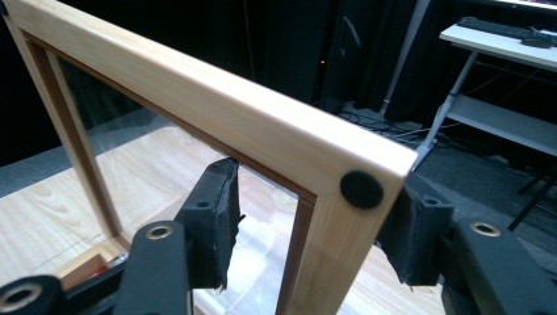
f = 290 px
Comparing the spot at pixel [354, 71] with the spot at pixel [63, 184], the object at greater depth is the spot at pixel [354, 71].
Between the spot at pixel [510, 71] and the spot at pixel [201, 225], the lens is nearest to the spot at pixel [201, 225].
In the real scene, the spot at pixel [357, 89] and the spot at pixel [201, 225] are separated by 2.14m, point to point.
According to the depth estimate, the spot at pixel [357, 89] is 2.07m from the camera.
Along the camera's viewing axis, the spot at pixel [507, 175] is 1.64m out.
